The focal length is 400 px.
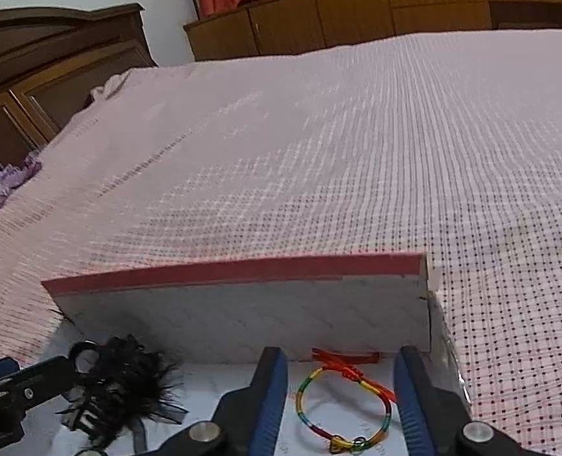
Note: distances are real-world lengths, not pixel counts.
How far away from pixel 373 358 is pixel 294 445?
72 mm

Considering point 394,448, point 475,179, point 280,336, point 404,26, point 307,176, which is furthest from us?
point 404,26

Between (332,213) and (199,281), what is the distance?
0.572ft

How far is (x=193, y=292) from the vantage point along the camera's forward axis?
229 millimetres

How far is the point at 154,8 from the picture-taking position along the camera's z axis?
1824mm

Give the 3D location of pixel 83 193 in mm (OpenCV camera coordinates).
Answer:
(-357, -66, 652)

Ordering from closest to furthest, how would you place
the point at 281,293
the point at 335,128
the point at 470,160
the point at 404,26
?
the point at 281,293 → the point at 470,160 → the point at 335,128 → the point at 404,26

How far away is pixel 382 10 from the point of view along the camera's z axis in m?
1.789

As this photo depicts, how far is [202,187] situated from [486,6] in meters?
1.933

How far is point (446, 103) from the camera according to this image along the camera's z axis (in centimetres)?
52.6

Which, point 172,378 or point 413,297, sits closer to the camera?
point 413,297

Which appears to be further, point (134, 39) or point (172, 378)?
point (134, 39)

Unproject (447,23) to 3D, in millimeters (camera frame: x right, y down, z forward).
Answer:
(810, -1079, 1725)

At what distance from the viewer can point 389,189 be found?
371 mm

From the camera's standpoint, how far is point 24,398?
145mm

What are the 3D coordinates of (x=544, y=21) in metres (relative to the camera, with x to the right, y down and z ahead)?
(1.362, -1.171, 1.583)

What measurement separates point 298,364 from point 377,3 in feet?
6.693

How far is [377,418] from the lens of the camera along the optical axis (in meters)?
0.192

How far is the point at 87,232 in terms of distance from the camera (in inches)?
20.42

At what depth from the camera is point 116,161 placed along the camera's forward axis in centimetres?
74.0

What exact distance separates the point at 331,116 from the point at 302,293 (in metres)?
0.443

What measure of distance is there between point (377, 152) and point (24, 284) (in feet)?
1.565
